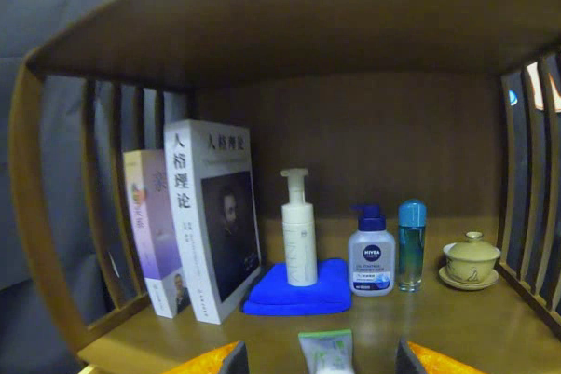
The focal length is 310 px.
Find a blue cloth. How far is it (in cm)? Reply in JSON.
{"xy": [280, 299], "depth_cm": 36.4}
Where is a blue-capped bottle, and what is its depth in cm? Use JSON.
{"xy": [413, 211], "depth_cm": 38.2}
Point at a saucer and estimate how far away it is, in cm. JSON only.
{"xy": [491, 278], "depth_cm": 39.2}
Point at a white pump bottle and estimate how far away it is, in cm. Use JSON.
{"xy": [296, 211], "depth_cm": 39.8}
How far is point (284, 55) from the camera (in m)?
0.344
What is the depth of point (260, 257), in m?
0.519
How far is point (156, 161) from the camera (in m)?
0.318
